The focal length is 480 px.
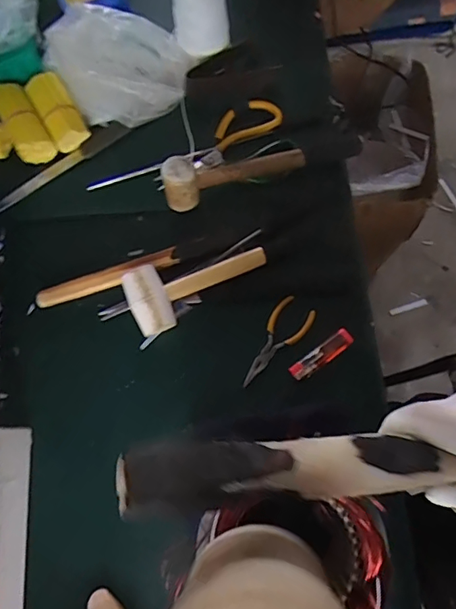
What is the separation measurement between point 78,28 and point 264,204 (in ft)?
1.08

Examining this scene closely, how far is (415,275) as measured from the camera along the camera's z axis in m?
1.41

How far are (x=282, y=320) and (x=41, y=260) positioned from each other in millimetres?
324

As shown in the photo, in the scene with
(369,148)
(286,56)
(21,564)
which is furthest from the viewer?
(369,148)

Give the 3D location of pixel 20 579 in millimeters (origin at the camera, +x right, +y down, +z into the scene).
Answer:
(-225, 298, 518)

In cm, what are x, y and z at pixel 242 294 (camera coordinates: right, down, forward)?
(1.8, -1.3, 59.5)

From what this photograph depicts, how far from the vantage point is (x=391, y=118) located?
3.620ft

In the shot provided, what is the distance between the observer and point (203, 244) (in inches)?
24.54

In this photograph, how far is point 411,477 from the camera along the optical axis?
0.29 meters

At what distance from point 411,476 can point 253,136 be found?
0.50m

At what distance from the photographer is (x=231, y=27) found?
2.144 ft

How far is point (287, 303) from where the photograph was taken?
1.927 ft

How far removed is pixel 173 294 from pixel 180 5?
35.6 centimetres

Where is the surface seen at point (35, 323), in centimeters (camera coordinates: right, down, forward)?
(-24.5, 2.4, 60.8)

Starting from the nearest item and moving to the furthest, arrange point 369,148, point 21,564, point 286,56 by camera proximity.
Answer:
point 21,564, point 286,56, point 369,148

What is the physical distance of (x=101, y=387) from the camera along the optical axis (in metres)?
0.58

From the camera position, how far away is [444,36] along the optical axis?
1144 mm

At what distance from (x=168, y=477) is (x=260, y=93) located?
1.806 ft

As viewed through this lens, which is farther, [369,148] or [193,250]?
[369,148]

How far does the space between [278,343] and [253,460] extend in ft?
1.05

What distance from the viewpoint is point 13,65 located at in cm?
65.0

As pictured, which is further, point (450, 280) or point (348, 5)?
point (450, 280)

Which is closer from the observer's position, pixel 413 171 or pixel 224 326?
pixel 224 326
